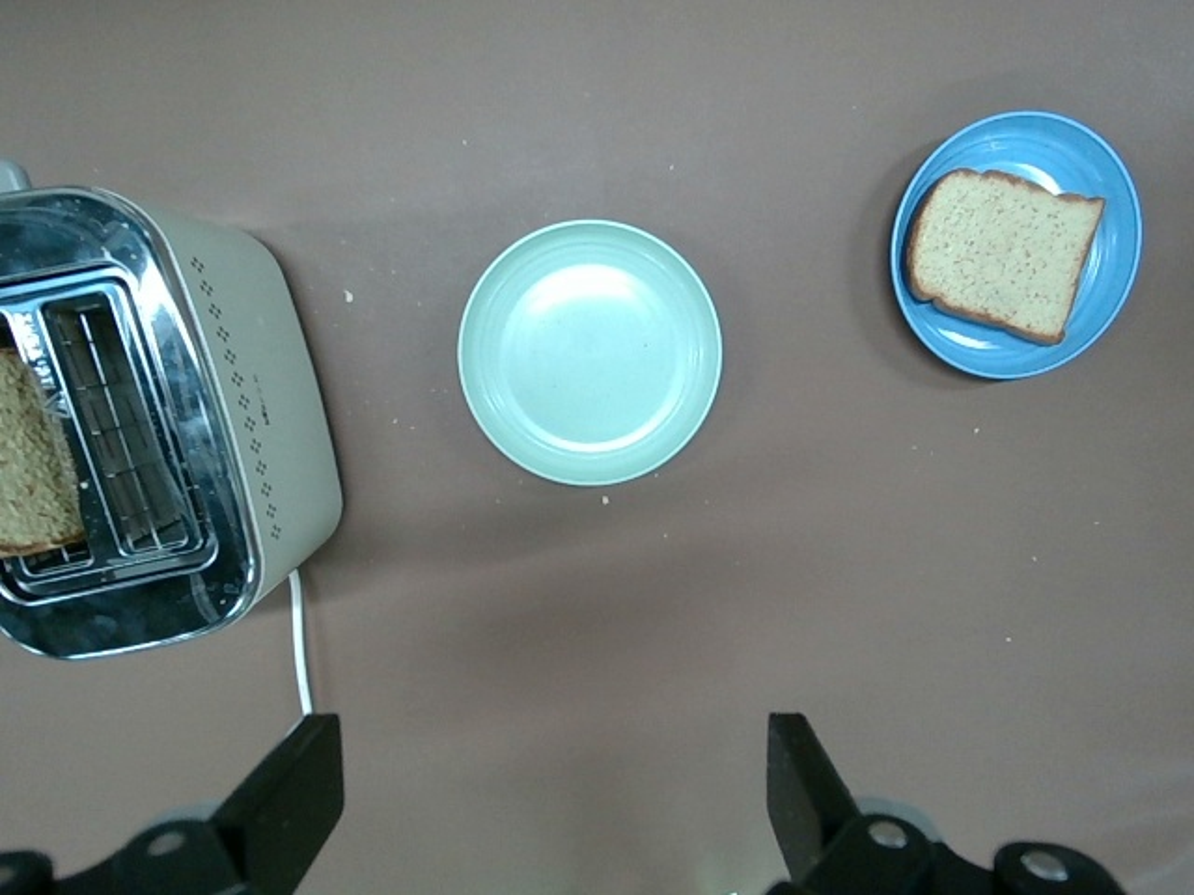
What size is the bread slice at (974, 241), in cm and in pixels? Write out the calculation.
Actual span ≈ 13.8 cm
Edges: (915, 223), (1079, 273)
Apparent span = √((1079 − 915)² + (273 − 223)²) = 171 px
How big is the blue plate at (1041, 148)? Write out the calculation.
Actual span ≈ 20.0 cm
Edges: (1015, 112), (1015, 377)
Apparent span = 377 − 112 = 265 px
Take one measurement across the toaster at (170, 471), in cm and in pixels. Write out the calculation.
Actual span ≈ 24.1 cm
Edges: (170, 211), (170, 642)
Apparent span = 642 − 211 = 431 px
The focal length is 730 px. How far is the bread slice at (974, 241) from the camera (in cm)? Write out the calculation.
Depth = focal length × actual span / apparent span = 730 × 13.8 / 171 = 58.9 cm
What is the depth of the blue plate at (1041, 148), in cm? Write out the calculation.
Depth = focal length × actual span / apparent span = 730 × 20.0 / 265 = 55.1 cm
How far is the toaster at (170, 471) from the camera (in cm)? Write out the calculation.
Depth = focal length × actual span / apparent span = 730 × 24.1 / 431 = 40.8 cm
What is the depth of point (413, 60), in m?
0.526
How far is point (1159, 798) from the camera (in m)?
0.669
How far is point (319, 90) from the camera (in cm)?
52.6
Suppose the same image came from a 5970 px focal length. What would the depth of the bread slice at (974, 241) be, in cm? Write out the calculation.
Depth = focal length × actual span / apparent span = 5970 × 13.8 / 171 = 481.8 cm
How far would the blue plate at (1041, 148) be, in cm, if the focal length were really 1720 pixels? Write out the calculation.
Depth = focal length × actual span / apparent span = 1720 × 20.0 / 265 = 129.8 cm
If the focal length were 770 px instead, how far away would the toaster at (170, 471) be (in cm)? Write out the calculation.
Depth = focal length × actual span / apparent span = 770 × 24.1 / 431 = 43.1 cm
